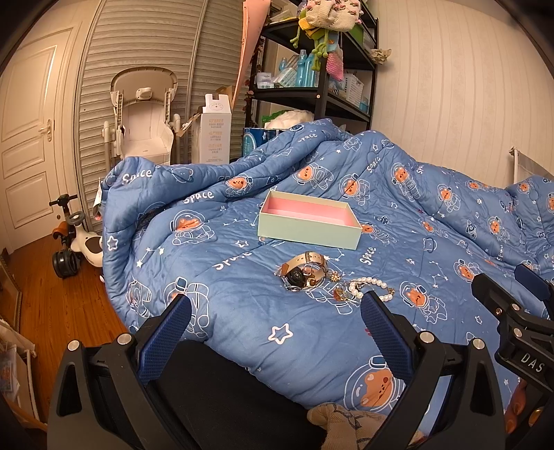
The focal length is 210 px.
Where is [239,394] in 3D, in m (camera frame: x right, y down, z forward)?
(-0.038, 0.165, 0.169)

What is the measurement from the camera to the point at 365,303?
104 mm

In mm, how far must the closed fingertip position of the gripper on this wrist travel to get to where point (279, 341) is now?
113

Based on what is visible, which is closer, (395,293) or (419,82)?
(395,293)

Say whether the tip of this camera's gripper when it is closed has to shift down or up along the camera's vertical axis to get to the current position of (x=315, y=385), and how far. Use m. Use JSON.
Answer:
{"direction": "down", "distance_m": 0.119}

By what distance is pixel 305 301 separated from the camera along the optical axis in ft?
0.861

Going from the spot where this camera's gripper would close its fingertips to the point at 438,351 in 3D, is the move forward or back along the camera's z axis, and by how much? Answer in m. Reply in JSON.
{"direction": "back", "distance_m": 0.080}

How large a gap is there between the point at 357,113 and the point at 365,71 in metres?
0.532

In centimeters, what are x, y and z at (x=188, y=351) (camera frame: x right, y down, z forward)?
(-10.5, 14.1, 21.0)

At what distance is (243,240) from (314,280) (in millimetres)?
155

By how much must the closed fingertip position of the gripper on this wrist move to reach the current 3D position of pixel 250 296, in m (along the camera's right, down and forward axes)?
(-0.033, 0.045, 0.127)

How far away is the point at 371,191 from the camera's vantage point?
610 millimetres

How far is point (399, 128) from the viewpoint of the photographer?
123.6 cm

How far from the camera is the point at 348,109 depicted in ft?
3.394

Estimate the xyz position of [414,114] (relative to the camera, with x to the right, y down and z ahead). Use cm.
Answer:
(99.6, -85.5, 111.1)

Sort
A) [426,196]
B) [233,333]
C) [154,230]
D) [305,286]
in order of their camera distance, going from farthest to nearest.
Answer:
1. [426,196]
2. [154,230]
3. [305,286]
4. [233,333]

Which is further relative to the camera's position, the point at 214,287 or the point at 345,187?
the point at 345,187

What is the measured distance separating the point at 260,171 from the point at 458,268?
1.896ft

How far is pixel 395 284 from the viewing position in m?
0.317

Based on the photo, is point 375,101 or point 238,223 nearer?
point 238,223

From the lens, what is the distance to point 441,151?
3.526ft

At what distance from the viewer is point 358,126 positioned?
1428mm

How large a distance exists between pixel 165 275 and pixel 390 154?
0.710 m

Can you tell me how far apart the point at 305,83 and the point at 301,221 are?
861 mm

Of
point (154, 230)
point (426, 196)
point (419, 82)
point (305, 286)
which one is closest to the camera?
point (305, 286)

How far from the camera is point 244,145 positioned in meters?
0.841

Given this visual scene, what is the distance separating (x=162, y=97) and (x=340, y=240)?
145.0 cm
